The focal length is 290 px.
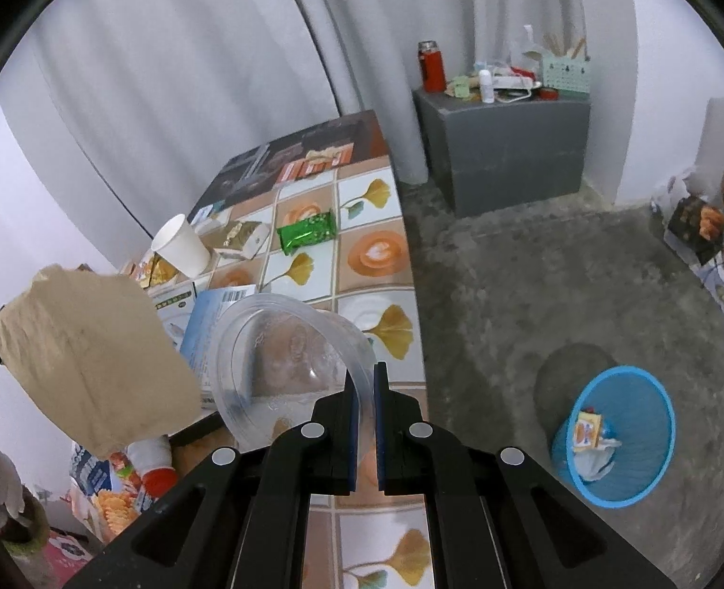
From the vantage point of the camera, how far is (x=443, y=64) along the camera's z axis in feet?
2.59

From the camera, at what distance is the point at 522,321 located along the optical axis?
0.69m

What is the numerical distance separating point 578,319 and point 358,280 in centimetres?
68.3

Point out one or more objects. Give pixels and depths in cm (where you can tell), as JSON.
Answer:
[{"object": "clear plastic container", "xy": [286, 364]}, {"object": "white paper cup", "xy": [182, 246], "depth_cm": 36.3}, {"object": "brown paper napkin", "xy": [87, 350]}, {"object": "green snack wrapper", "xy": [308, 232], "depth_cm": 34.8}, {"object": "blue mesh trash basket", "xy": [618, 437]}]

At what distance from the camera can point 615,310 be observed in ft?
1.98

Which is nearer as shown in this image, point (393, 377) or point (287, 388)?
point (287, 388)

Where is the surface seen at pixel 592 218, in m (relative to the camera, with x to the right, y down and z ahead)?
(0.840, -0.287, 0.799)

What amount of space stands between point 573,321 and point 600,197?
638 mm

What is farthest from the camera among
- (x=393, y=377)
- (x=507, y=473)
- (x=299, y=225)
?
(x=299, y=225)

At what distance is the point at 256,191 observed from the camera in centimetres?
63.1

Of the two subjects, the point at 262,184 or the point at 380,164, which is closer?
the point at 380,164

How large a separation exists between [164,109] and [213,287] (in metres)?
0.96

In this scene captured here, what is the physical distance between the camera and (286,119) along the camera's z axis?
3.007ft

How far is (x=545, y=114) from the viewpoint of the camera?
2.084 ft

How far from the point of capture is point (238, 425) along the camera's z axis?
129 mm

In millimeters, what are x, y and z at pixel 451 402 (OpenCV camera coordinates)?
(210, 254, 635)

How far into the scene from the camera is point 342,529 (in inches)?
6.54

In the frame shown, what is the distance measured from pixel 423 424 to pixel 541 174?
105.5 cm
